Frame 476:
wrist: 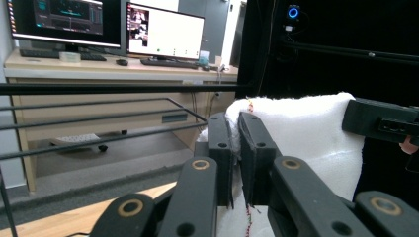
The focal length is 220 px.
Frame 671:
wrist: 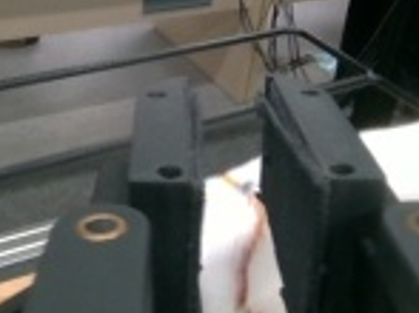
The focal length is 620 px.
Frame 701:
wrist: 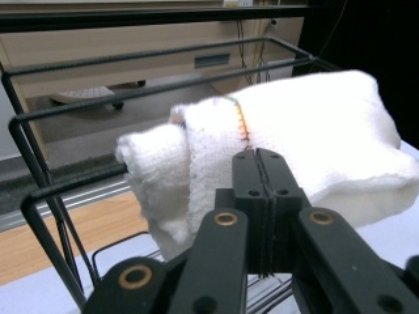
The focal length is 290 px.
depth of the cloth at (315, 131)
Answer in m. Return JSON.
{"estimate_m": 0.14}

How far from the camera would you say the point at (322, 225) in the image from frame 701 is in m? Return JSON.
{"estimate_m": 0.07}

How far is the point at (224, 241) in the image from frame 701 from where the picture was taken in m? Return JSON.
{"estimate_m": 0.06}

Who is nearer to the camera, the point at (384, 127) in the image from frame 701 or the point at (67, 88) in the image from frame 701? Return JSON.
{"estimate": "point at (384, 127) in the image from frame 701"}

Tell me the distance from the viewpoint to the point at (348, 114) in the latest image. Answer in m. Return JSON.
{"estimate_m": 0.15}

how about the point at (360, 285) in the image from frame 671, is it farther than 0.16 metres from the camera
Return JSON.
{"estimate": false}

